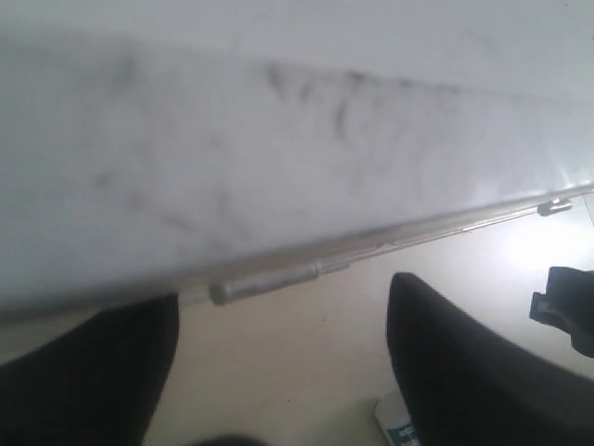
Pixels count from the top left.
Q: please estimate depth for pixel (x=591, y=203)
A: 0.781 meters
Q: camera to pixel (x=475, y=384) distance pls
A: 0.073 meters
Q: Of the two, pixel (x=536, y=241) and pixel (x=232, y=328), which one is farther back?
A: Pixel (x=536, y=241)
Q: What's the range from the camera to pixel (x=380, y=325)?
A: 0.384 meters
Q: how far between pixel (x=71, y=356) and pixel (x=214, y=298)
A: 0.232 meters
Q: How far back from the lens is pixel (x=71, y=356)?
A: 0.072 meters
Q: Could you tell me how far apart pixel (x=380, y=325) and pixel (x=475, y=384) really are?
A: 0.322 meters
